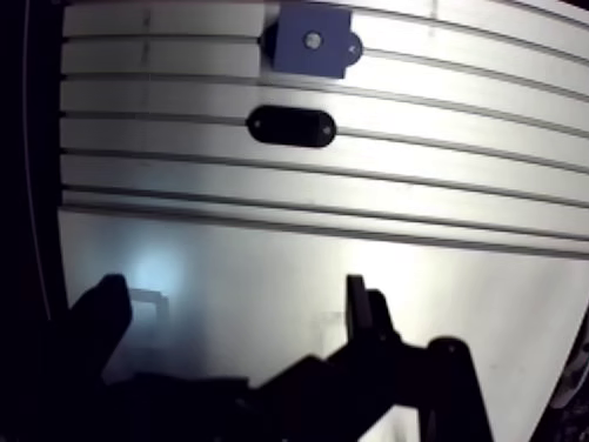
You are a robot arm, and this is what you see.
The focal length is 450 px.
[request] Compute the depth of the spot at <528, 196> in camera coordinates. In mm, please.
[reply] Depth: 556 millimeters.
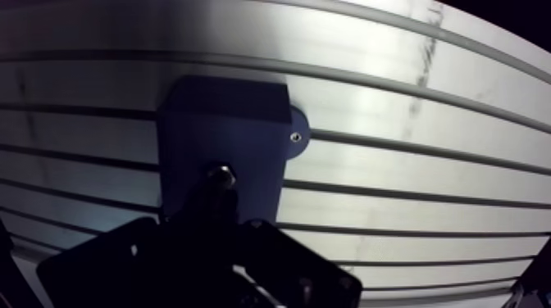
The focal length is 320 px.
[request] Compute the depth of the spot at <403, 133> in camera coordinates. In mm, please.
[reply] Depth: 244 millimeters.
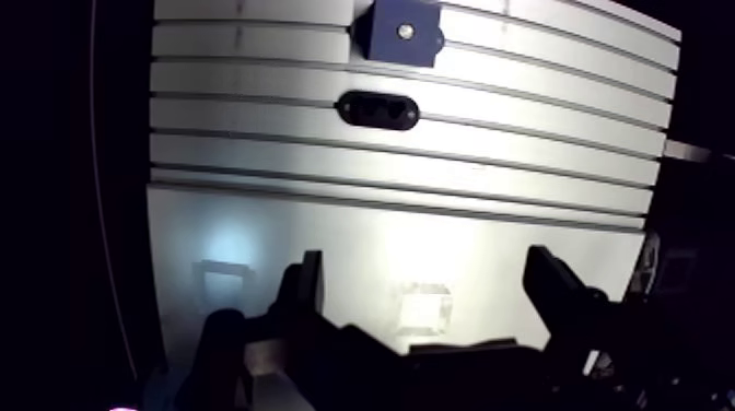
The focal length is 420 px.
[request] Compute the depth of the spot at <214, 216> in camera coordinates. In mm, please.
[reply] Depth: 562 millimeters.
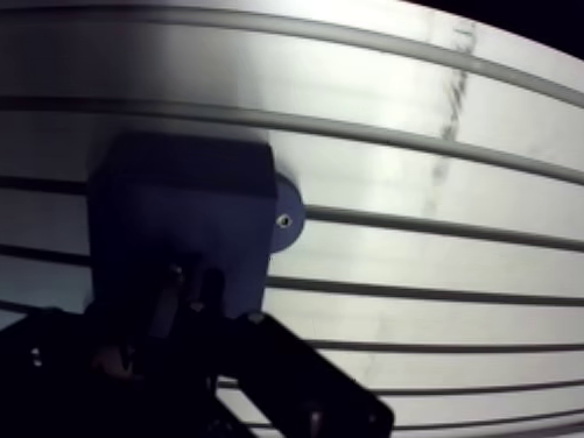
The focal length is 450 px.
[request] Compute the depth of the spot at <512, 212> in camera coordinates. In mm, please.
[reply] Depth: 263 millimeters.
